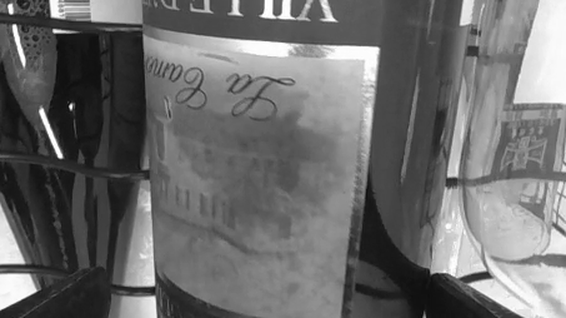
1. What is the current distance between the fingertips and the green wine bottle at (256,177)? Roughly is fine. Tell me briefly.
From the end effector fingertips to the green wine bottle at (256,177) it is 0.05 metres.
